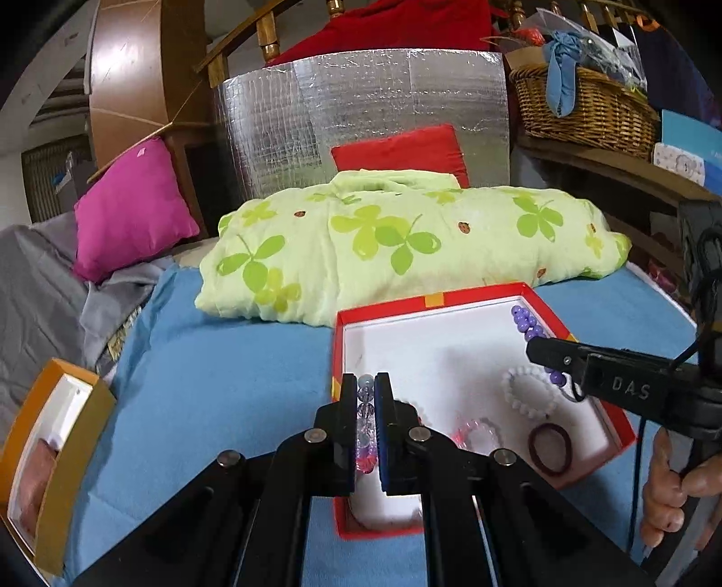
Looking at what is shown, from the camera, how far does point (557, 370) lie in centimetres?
14.1

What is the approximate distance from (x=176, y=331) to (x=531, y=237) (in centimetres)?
60.9

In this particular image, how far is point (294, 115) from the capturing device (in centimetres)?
72.9

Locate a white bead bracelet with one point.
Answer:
(530, 393)

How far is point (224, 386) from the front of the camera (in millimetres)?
312

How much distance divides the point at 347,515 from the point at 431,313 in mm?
262

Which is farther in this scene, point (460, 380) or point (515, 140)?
point (515, 140)

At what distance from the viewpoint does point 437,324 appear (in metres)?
0.340

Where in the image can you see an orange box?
(50, 452)

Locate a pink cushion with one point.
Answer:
(131, 208)

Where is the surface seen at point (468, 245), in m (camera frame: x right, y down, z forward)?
(0.150, -0.089, 0.358)

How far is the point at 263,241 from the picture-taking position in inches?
15.19

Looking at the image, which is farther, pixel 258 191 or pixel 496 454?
pixel 258 191

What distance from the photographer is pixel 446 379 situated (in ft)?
0.883

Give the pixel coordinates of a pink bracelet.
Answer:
(476, 431)

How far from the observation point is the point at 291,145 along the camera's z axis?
0.799 meters

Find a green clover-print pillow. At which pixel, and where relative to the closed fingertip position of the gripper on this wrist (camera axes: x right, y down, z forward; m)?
(406, 239), offset (0.063, -0.130, 0.236)

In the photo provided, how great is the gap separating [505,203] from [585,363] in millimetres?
349

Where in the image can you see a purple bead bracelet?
(526,322)

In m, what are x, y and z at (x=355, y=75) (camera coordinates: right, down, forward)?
(-0.017, -0.752, 0.650)

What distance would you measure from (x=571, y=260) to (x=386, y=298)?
1.017 feet

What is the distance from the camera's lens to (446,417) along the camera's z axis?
23.3 cm
